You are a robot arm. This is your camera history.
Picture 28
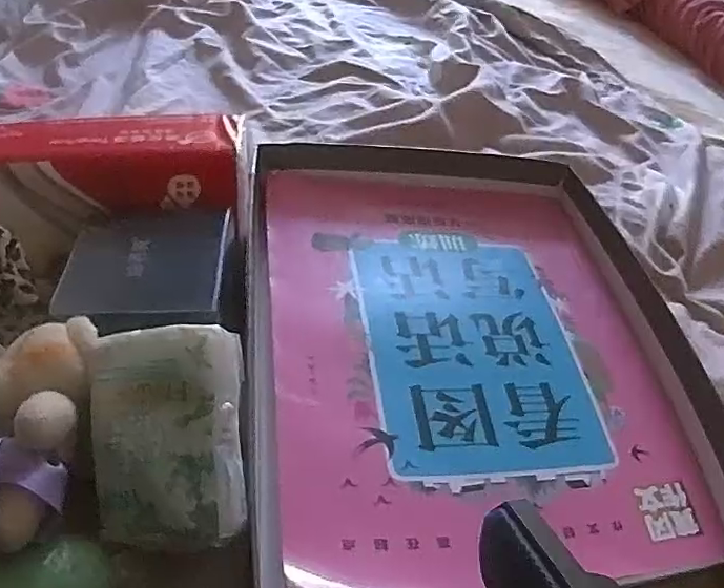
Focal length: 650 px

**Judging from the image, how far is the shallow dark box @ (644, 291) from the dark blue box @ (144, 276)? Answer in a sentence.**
In the real scene, the shallow dark box @ (644, 291) and the dark blue box @ (144, 276) are separated by 0.275m, point to point.

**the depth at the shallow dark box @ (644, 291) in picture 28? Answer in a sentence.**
Along the camera's viewing axis, the shallow dark box @ (644, 291) in picture 28 is 0.357m out.

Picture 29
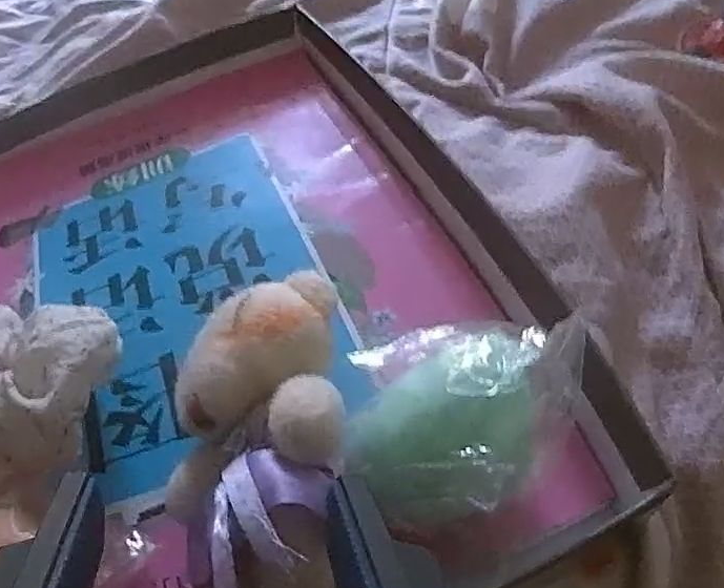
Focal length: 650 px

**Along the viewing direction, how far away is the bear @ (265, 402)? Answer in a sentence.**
The estimated depth of the bear @ (265, 402) from the camera is 0.160m.

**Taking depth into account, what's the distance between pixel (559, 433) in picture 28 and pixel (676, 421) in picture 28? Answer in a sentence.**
The straight-line distance between pixel (559, 433) in picture 28 and pixel (676, 421) in picture 28 is 0.075m.

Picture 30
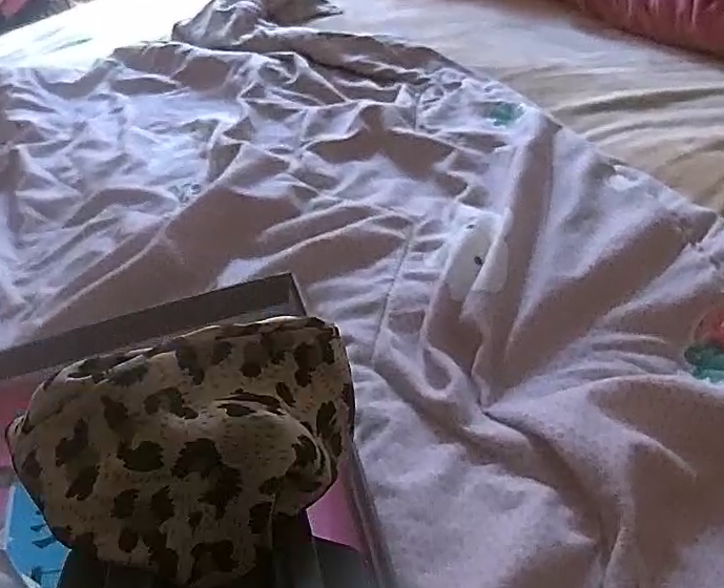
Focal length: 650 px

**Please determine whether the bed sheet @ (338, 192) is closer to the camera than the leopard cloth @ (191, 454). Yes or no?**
No.

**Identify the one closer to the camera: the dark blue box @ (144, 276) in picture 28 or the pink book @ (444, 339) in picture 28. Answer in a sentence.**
In the comparison between the dark blue box @ (144, 276) in picture 28 and the pink book @ (444, 339) in picture 28, the closer to the camera is the dark blue box.

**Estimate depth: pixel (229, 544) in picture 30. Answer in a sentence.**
Pixel (229, 544) in picture 30 has a depth from the camera of 0.088m.

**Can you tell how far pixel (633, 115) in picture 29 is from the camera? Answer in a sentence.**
From where the picture was taken, pixel (633, 115) in picture 29 is about 0.240m away.

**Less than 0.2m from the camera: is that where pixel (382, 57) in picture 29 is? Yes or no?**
No.

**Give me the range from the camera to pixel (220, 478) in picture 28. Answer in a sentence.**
Pixel (220, 478) in picture 28 sits 0.203m from the camera.

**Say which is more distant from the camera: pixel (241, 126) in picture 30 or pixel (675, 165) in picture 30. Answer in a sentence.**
Looking at pixel (241, 126) in picture 30 and pixel (675, 165) in picture 30, the one further back is pixel (241, 126) in picture 30.

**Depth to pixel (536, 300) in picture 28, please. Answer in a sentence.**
The z-distance from the camera to pixel (536, 300) in picture 28 is 0.371m.

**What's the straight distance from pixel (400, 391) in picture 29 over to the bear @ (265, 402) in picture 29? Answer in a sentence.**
The Euclidean distance from pixel (400, 391) in picture 29 to the bear @ (265, 402) in picture 29 measures 0.034m.

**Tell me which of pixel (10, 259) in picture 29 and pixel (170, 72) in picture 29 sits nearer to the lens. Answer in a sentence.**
Of pixel (10, 259) in picture 29 and pixel (170, 72) in picture 29, the shallower in depth is pixel (10, 259) in picture 29.

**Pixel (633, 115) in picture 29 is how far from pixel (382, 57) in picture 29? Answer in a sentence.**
In the real scene, pixel (382, 57) in picture 29 and pixel (633, 115) in picture 29 are separated by 0.145m, point to point.

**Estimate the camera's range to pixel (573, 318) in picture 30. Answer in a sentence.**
Measured from the camera, pixel (573, 318) in picture 30 is 0.323m away.

